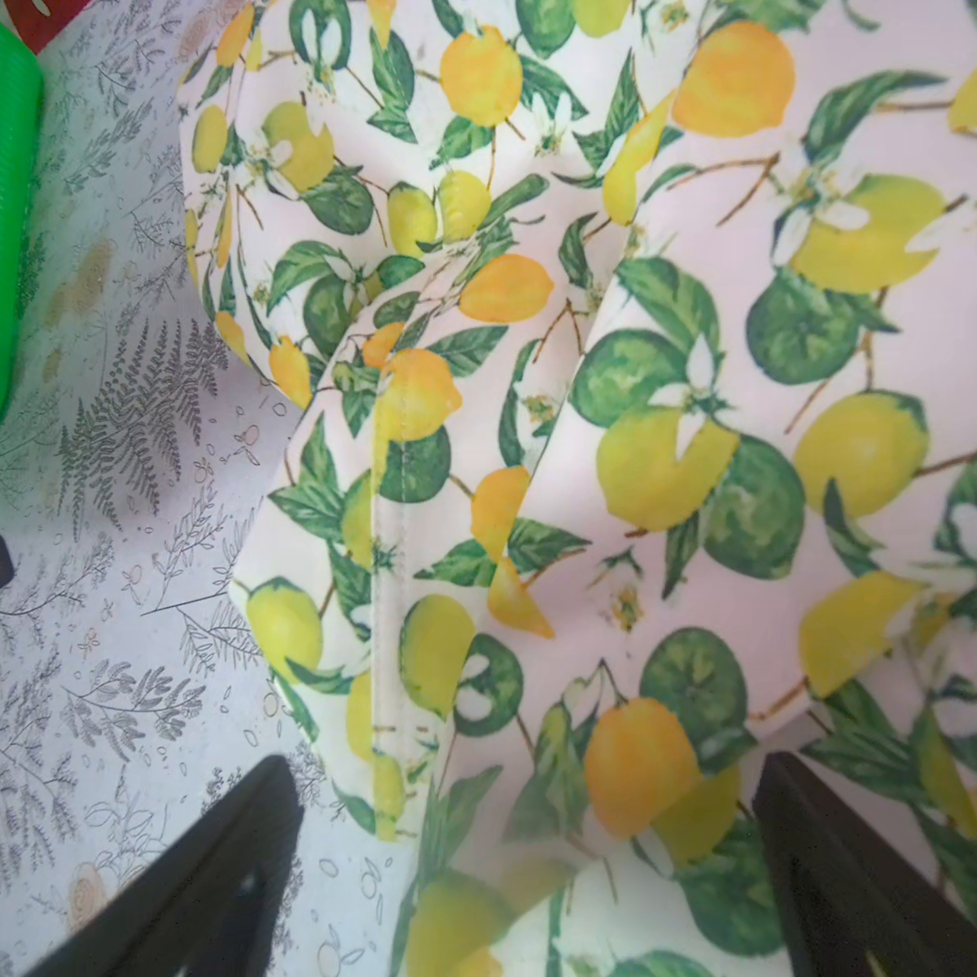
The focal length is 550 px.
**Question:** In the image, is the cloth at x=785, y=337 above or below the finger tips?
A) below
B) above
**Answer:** B) above

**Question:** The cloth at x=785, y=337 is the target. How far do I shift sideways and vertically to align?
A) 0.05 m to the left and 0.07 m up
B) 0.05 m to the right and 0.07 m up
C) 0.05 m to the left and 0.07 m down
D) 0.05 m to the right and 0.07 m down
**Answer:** B) 0.05 m to the right and 0.07 m up

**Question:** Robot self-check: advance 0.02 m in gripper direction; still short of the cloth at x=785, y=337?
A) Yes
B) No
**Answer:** A) Yes

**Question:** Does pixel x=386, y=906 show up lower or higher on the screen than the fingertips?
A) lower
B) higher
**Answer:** A) lower

